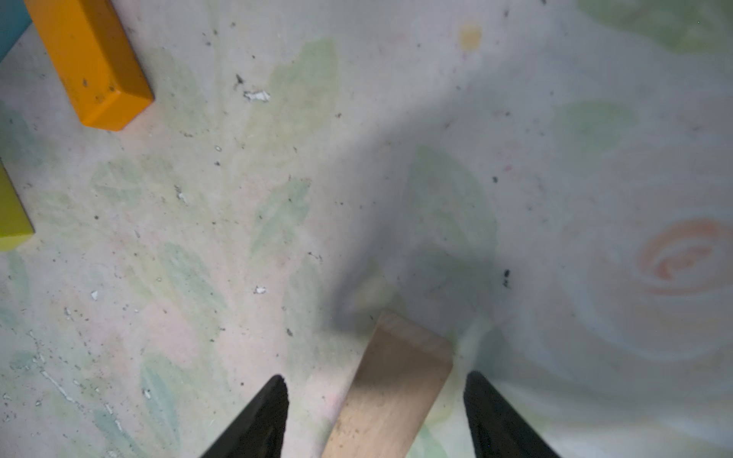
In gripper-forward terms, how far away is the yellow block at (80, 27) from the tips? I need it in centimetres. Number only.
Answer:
6.7
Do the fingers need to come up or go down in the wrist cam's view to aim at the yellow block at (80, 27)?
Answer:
up
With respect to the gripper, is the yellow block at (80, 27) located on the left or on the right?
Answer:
left
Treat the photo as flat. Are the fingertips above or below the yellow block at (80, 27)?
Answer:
below
